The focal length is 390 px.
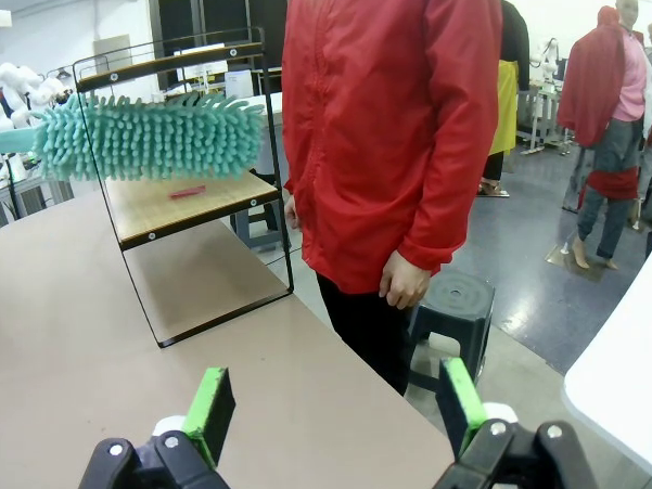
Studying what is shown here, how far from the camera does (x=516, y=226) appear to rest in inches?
99.99

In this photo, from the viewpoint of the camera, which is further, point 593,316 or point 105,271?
point 593,316

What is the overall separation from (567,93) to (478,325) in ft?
4.83

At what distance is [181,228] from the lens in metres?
0.43

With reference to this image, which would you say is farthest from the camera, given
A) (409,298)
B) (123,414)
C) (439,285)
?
(439,285)

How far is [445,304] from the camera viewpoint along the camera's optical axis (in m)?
1.23

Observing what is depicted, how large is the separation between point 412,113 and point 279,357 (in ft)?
1.31

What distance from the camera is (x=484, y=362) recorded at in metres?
1.51

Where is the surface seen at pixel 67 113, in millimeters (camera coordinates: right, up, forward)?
(-299, 157, 368)

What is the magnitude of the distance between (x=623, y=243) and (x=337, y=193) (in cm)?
265.3

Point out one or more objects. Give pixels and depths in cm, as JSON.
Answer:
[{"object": "red jacket", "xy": [390, 130], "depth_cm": 57.5}, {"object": "duster", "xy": [146, 138], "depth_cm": 40.7}, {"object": "shelf", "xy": [189, 203], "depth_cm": 46.7}]

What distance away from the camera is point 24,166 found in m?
1.94

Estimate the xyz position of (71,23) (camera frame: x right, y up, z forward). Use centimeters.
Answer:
(-367.4, 327.8, 415.7)

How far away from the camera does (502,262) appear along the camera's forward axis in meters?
2.15

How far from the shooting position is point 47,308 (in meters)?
0.55

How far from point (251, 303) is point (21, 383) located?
1.203 ft

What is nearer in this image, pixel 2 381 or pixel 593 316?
pixel 2 381

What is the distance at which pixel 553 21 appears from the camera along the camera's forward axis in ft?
12.04
